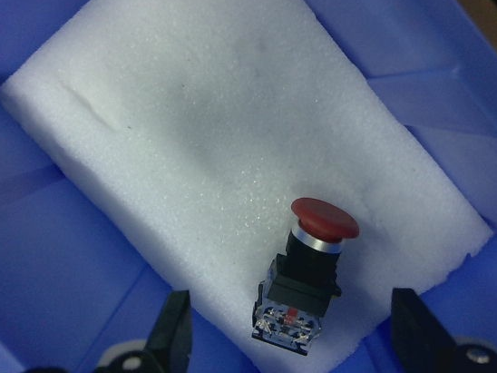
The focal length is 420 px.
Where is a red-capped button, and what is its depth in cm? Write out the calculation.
Position in the image: (323, 219)
Opposite edges: (291, 205), (354, 237)
Size in the image = √((354 - 291)² + (237 - 205)²) = 71 px
Real size ≈ 3.7 cm
Depth = focal length × real size / size in the image = 420 × 3.7 / 71 = 21.9 cm
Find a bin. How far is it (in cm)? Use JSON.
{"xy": [59, 289], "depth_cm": 18.9}
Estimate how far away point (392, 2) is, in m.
0.139
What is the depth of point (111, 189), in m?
0.250
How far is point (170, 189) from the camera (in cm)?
24.8
